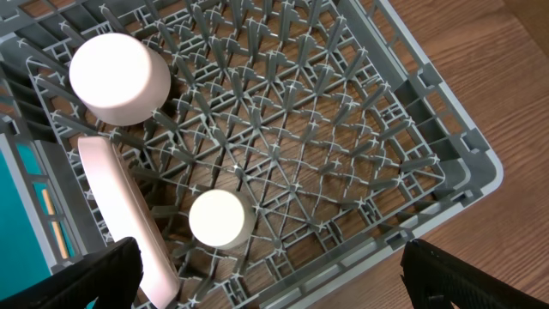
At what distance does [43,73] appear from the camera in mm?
417

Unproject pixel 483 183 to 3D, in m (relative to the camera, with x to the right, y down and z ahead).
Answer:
(0.248, 0.035, 0.324)

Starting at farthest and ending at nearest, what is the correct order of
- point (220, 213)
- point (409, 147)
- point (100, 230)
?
1. point (409, 147)
2. point (100, 230)
3. point (220, 213)

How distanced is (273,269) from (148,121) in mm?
271

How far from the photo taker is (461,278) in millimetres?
68

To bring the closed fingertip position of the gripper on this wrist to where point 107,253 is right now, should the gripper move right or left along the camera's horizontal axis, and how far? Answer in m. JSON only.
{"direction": "left", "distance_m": 0.046}

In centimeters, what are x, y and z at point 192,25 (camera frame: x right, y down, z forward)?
(-12.5, -20.1, 43.5)

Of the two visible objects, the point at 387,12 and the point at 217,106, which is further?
the point at 217,106

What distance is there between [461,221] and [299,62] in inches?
13.15

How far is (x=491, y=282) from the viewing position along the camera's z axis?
2.49 inches

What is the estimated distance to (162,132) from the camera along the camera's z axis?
410 mm

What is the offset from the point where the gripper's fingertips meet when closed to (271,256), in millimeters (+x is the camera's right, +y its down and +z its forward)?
(-1, 105, 282)

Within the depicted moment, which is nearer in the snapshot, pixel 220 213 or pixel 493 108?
pixel 220 213

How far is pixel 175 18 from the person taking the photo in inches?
17.22

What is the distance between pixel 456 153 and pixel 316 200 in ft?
0.634

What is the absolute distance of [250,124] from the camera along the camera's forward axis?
0.409 metres

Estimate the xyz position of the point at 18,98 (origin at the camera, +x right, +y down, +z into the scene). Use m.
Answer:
(-0.339, -0.073, 0.368)

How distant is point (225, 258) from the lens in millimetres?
376

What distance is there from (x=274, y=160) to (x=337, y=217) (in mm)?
118

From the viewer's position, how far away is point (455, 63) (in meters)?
0.448

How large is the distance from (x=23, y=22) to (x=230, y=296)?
0.457 m

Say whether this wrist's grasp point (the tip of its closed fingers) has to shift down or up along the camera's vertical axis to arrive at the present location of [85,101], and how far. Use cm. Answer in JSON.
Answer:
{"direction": "up", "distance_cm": 9.6}

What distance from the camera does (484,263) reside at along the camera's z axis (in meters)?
0.392

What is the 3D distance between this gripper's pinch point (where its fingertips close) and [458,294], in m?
0.053

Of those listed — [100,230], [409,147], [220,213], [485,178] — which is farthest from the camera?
[409,147]

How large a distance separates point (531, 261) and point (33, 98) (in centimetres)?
75.4

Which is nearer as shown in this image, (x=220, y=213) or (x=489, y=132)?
(x=220, y=213)
